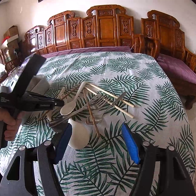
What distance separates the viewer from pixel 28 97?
0.418ft

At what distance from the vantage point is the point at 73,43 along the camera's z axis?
115.0 centimetres

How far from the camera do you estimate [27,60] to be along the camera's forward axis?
0.12 metres

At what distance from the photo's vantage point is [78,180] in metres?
0.12

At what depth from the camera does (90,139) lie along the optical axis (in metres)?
0.19

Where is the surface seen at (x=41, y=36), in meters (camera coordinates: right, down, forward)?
(-0.976, -1.097, 1.150)

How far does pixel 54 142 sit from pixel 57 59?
658mm

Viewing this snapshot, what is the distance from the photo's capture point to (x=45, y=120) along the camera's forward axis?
22.8cm

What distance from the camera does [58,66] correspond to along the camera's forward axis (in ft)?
1.57

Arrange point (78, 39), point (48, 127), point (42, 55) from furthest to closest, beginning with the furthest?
point (42, 55) → point (78, 39) → point (48, 127)

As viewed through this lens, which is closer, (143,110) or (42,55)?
(143,110)

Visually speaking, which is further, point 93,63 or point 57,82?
point 93,63

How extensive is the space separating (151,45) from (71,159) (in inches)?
36.75

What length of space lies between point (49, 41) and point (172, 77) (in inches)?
68.28

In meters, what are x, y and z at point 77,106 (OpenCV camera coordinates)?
(-0.057, 0.023, 0.256)

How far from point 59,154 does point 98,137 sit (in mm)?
133

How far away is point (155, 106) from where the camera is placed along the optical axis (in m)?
0.23

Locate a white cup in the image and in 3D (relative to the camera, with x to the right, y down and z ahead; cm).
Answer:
(78,138), at (-3.9, 8.0, 17.0)
